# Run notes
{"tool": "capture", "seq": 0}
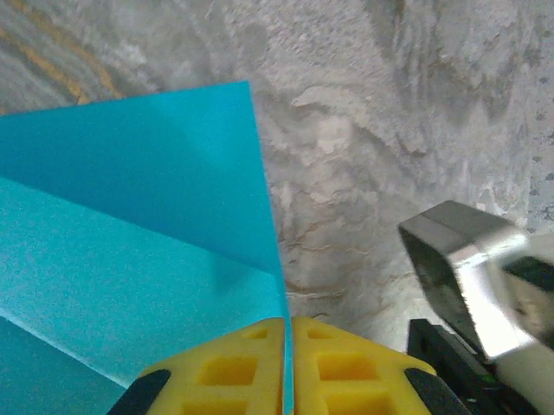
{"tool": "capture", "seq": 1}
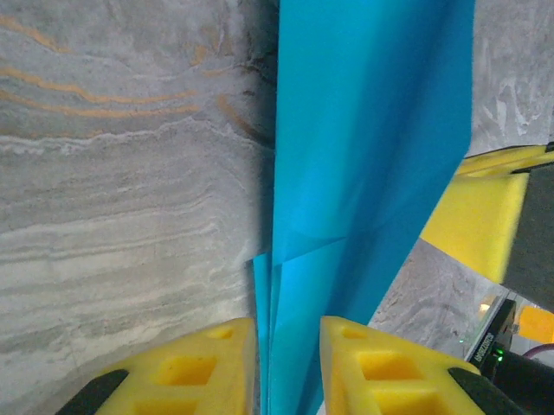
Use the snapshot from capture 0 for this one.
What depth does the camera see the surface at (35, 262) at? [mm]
69 millimeters
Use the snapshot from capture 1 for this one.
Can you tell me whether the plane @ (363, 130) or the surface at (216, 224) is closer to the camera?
The surface at (216, 224)
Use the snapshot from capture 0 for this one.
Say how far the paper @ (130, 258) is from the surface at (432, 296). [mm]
110 millimeters
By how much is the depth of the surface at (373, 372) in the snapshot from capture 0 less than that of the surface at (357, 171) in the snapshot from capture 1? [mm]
47 millimeters
